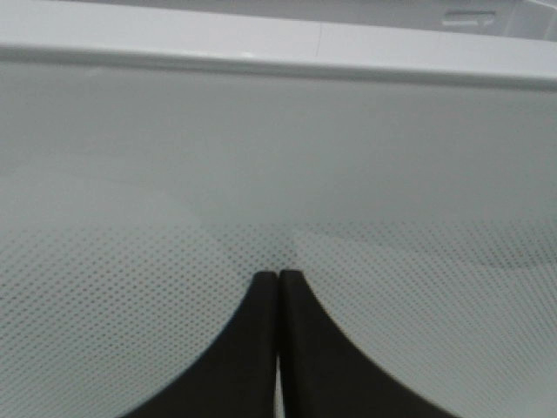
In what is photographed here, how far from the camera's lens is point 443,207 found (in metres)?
0.122

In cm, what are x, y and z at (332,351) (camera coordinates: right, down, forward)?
(1.0, 2.9, 7.8)

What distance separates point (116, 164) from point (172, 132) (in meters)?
0.017

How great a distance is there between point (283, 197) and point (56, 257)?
0.064 metres

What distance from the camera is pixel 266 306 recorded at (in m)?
0.096

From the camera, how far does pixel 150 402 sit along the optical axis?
6.3cm

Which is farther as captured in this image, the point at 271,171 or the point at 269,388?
the point at 271,171

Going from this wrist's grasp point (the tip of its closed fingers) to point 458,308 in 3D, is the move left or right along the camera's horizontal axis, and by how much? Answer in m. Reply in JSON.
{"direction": "right", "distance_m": 0.058}

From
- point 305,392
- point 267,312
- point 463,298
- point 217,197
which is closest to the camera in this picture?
point 305,392

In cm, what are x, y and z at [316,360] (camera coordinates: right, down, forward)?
(0.7, 3.0, 7.5)

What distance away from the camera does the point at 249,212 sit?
11.7 centimetres

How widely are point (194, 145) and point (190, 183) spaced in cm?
1.0

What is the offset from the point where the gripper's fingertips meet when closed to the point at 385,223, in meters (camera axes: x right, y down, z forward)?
(0.031, -0.022, 0.002)

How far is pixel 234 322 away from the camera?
3.50 inches

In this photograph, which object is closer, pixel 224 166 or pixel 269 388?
pixel 269 388

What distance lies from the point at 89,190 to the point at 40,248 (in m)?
0.022

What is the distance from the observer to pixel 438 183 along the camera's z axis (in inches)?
4.66

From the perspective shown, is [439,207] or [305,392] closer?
[305,392]

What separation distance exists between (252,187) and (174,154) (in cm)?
2.2

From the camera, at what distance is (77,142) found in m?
0.105

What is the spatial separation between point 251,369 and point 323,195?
0.183ft

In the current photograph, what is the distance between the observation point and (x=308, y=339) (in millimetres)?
82

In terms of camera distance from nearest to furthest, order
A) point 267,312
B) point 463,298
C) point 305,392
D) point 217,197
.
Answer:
point 305,392 → point 267,312 → point 217,197 → point 463,298

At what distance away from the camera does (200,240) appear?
0.119 m

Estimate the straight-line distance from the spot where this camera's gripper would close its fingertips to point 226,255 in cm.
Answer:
1.9

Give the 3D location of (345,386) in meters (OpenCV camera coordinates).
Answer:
(0.011, 0.030, 0.067)
